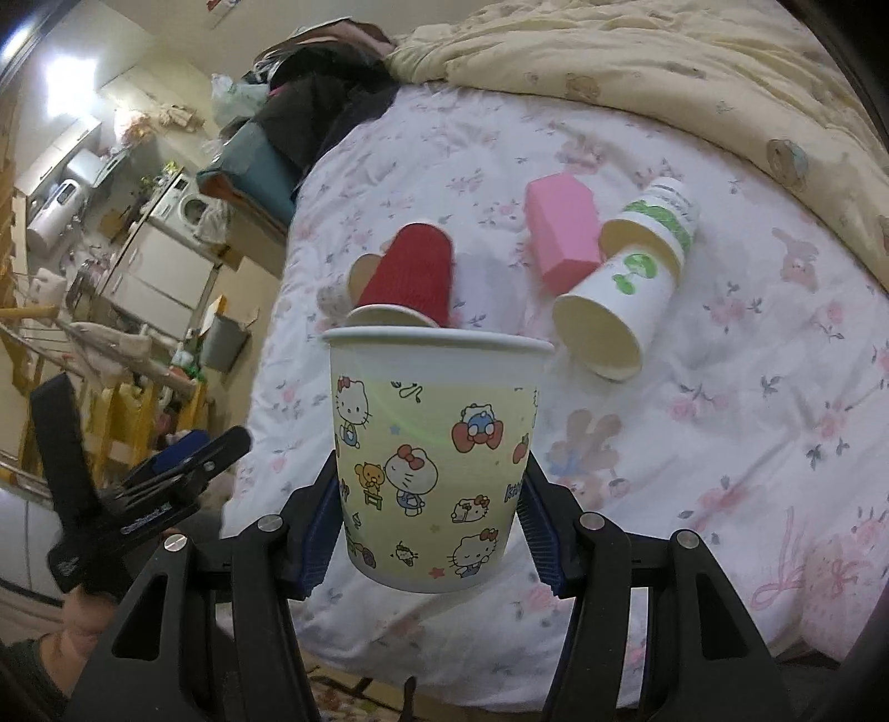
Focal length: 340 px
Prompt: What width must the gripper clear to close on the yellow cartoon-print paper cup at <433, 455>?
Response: About 0.05m.

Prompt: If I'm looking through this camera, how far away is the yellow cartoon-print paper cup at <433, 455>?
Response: About 0.08m.

